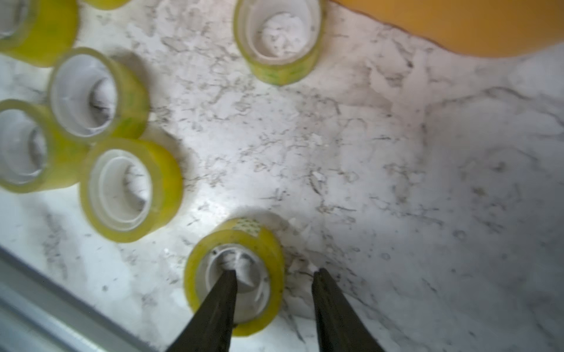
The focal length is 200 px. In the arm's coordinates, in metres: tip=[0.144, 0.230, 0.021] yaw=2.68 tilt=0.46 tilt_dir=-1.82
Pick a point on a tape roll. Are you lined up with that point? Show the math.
Tape roll: pixel (241, 247)
Where the gripper would land: (277, 285)
Error right in the picture ≈ -0.016 m
Error up in the picture ≈ 0.019 m
Picture right, in the arm's axes = (cos(yaw), sin(yaw)) = (cos(2.68), sin(2.68)) = (-0.895, 0.445)
Picture up, in the arm's axes = (-sin(yaw), cos(yaw)) = (-0.445, -0.895)
Move = error right × picture right + error up × picture up = -0.016 × (-0.895, 0.445) + 0.019 × (-0.445, -0.895) = (0.006, -0.024) m
Target = tip + move = (0.144, 0.230) + (0.006, -0.024) = (0.150, 0.206) m
Distance to move = √(0.006² + (-0.024)²) = 0.025 m
Lined up (within 0.02 m)? 0.025 ≥ 0.02, so no
